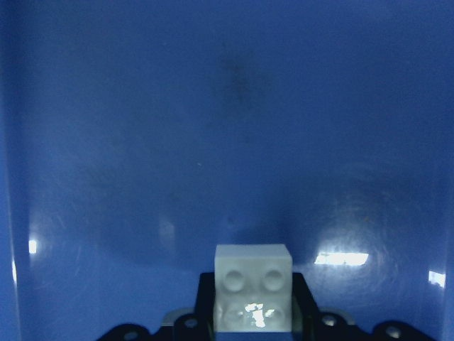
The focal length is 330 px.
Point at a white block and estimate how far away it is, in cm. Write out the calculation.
Position in the image: (252, 273)
Endpoints: (216, 288), (291, 288)
Apparent span = 291 - 216 = 75 px
Real span: about 3.2 cm
Distance = focal length * real span / apparent span = 330 * 3.2 / 75 = 14.1 cm
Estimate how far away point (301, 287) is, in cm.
14.0
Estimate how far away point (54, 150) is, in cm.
16.8
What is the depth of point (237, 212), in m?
0.170
